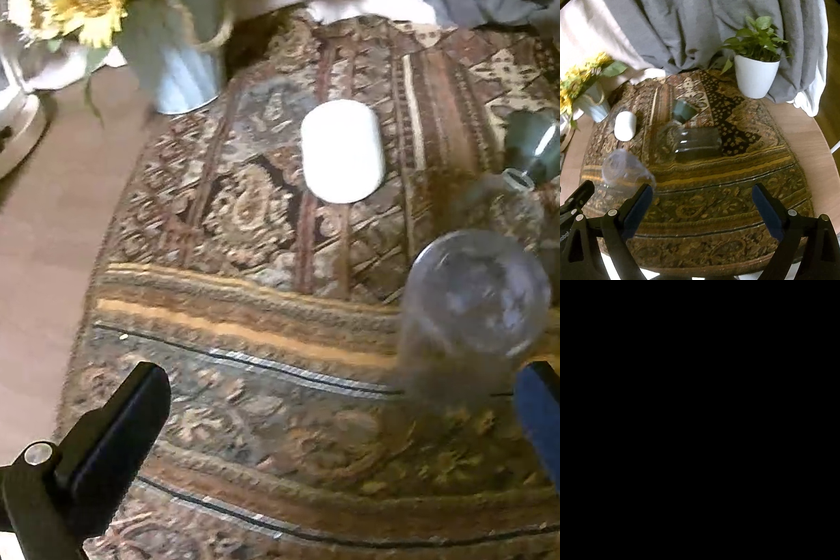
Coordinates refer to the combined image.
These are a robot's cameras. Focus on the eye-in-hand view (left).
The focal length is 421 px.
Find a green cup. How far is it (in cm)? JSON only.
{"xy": [542, 148], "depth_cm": 32.8}
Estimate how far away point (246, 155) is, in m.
0.403
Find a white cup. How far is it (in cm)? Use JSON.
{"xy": [342, 151], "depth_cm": 32.6}
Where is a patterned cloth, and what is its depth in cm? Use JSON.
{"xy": [279, 329], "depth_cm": 29.7}
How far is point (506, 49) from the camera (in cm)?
48.7
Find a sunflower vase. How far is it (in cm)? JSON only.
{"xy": [177, 63], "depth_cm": 39.1}
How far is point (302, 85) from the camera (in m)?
0.467
